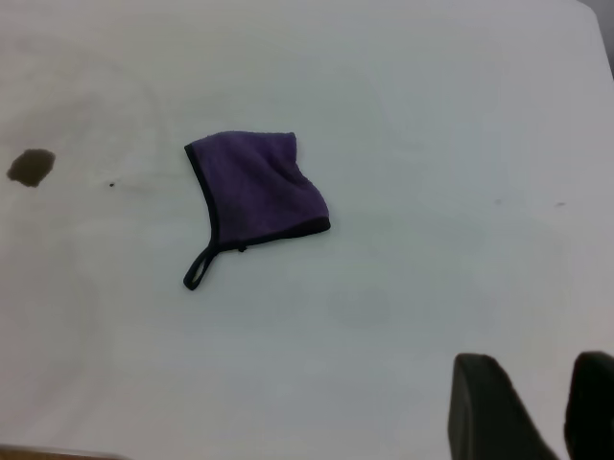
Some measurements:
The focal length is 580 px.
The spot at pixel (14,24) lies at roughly 67.3 cm from the camera.
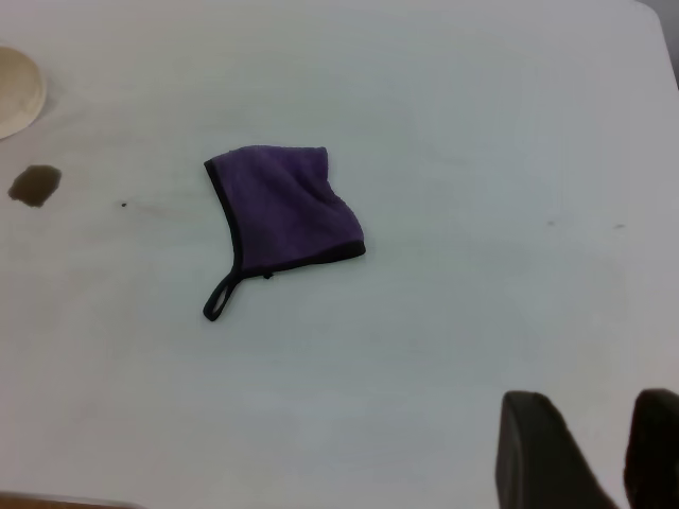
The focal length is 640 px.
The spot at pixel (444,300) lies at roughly 52.5 cm from the camera.
